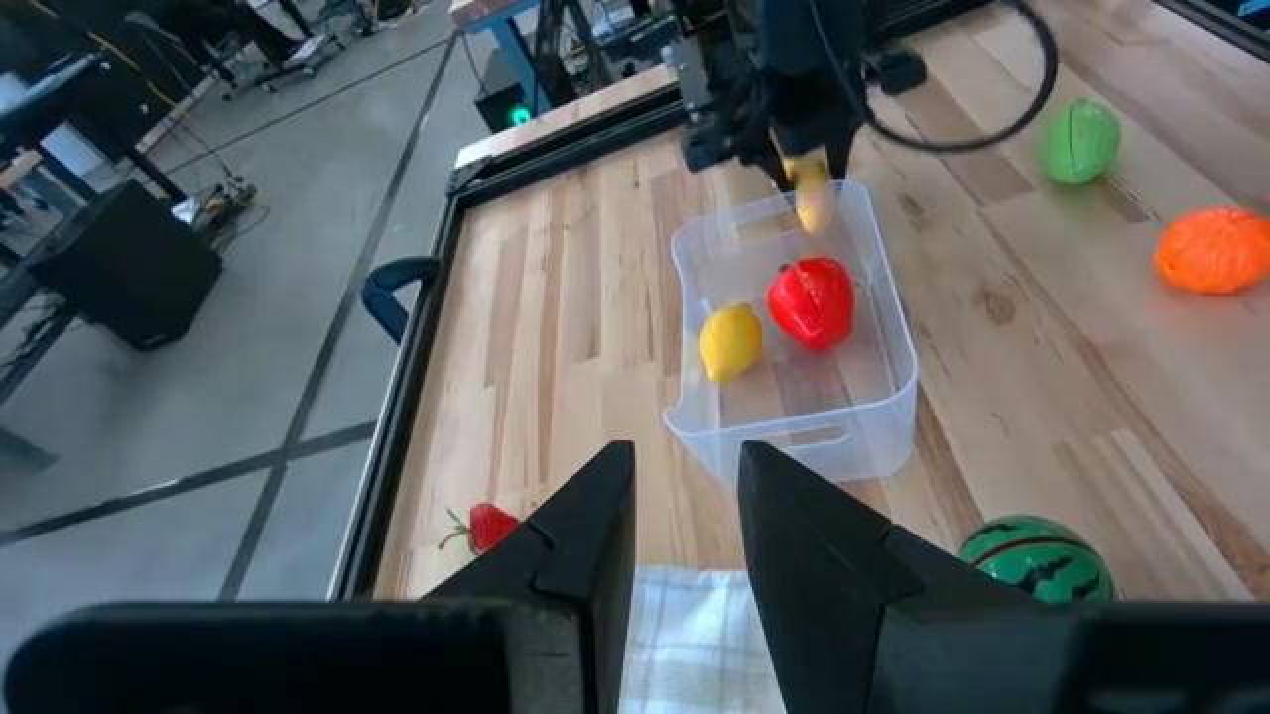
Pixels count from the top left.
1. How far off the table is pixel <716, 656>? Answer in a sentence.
It's 0.020 m up.
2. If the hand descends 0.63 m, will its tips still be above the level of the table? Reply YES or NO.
NO
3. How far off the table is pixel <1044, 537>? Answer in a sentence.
It's 0.059 m up.
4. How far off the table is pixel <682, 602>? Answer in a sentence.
Its height is 0.019 m.
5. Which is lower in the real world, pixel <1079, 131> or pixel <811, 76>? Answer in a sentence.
Pixel <1079, 131> is lower.
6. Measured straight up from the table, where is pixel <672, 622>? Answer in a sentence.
Its height is 0.022 m.
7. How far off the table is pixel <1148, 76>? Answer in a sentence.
It's 0.000 m up.
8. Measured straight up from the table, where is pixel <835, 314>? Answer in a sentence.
It's 0.031 m up.
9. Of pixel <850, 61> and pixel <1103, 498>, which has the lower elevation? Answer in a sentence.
It's pixel <1103, 498>.
